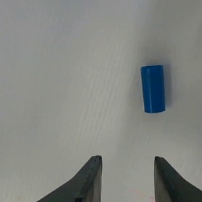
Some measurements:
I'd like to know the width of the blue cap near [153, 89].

around 15 millimeters

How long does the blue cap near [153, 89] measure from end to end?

around 32 millimeters

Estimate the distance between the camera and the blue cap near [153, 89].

around 185 millimeters

